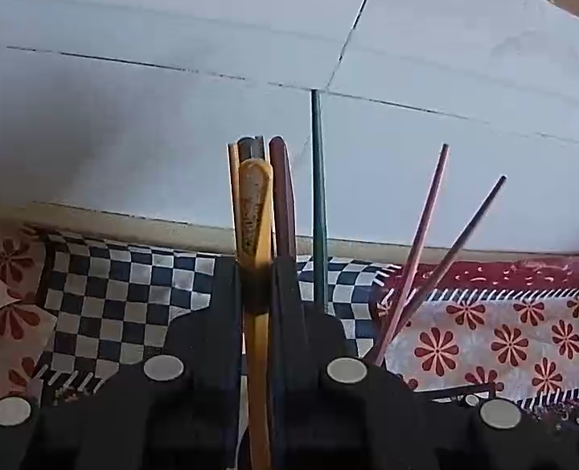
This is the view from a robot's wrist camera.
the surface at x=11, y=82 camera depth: 21 centimeters
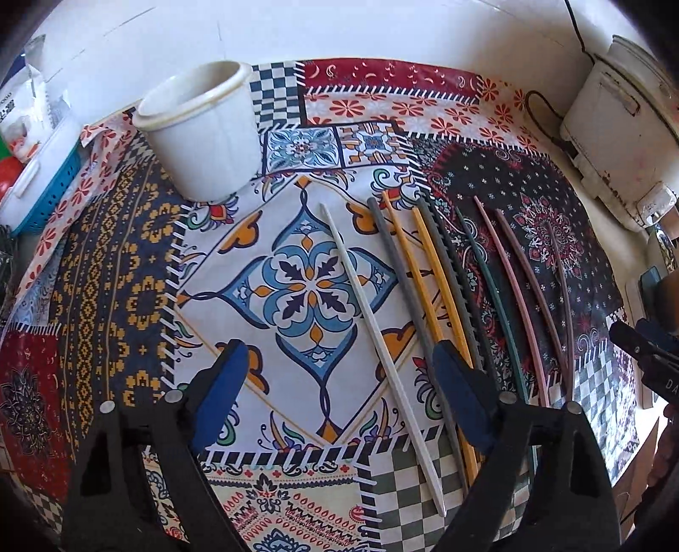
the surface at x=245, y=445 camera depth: 12 centimeters
